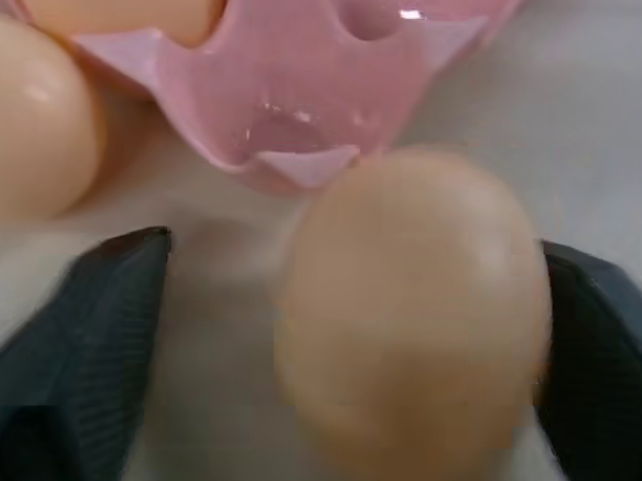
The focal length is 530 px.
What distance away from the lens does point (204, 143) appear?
4.15 inches

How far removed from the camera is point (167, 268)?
106 millimetres

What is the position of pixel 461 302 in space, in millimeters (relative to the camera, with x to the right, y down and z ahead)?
(17, 8, 67)

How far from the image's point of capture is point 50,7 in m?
0.099

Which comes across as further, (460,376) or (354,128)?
(354,128)

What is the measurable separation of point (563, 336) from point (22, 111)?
0.097 m

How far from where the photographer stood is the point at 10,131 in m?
0.091

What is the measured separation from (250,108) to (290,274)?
0.052 metres

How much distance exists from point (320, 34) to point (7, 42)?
6.1 cm

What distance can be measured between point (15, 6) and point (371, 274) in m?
0.092

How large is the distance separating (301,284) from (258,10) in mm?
65

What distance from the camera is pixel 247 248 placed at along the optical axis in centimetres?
11.0

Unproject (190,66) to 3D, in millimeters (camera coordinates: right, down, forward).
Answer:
(-27, -36, 107)

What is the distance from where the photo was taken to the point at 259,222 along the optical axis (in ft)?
0.371

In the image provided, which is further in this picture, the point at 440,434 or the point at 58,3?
the point at 58,3

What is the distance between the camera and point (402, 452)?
7.0 centimetres

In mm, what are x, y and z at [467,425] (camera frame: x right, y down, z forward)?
(19, 23, 70)

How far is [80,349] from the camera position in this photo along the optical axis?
0.062 meters

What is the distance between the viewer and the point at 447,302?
0.221 ft

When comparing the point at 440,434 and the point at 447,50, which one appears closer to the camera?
the point at 440,434
